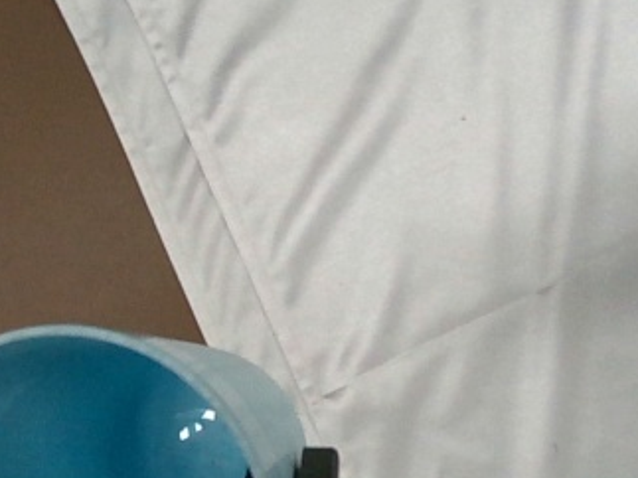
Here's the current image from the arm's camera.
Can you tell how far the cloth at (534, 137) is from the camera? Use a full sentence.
Measured from the camera, the cloth at (534, 137) is 463 mm away.
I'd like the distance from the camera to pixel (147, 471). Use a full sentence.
Pixel (147, 471) sits 201 mm from the camera.
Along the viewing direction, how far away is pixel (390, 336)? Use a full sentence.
Pixel (390, 336) is at a depth of 481 mm.
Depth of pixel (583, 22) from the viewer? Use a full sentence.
Pixel (583, 22) sits 455 mm from the camera.
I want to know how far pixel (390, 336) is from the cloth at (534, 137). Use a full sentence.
The distance of pixel (390, 336) from the cloth at (534, 137) is about 152 mm.
